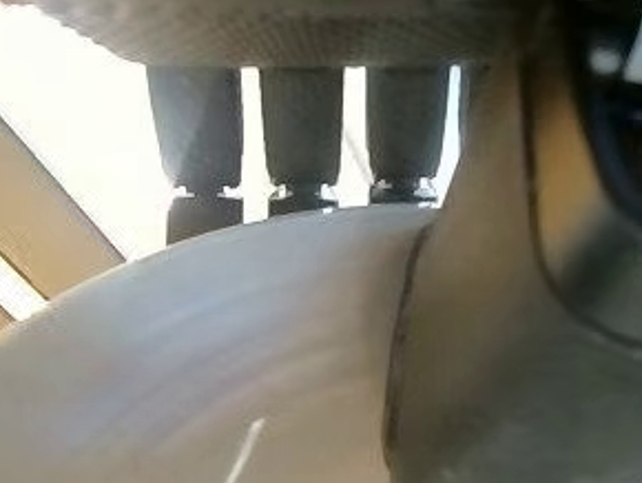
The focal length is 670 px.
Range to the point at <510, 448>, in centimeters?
About 6.7 centimeters.

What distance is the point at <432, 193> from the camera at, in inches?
It's about 4.3 inches away.

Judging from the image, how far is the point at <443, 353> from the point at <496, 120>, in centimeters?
Around 2.6 centimeters.

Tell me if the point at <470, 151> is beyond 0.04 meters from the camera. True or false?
true

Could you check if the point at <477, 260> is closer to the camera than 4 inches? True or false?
true

